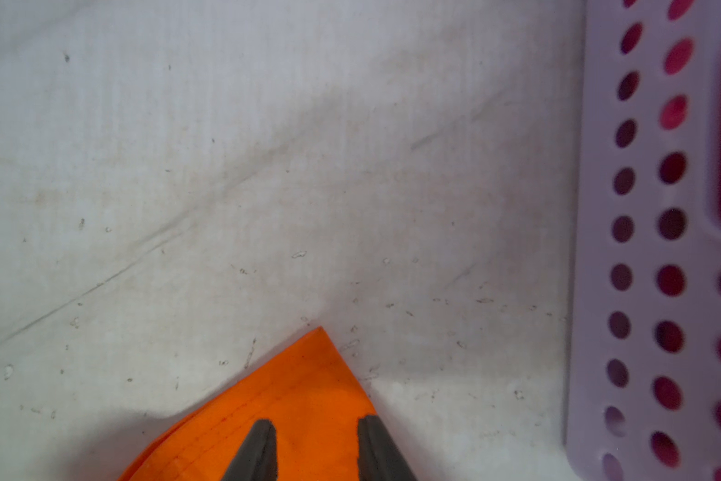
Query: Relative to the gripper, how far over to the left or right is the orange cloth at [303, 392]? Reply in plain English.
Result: Roughly 0.6cm left.
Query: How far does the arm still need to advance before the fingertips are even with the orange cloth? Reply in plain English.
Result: Approximately 2.5cm.
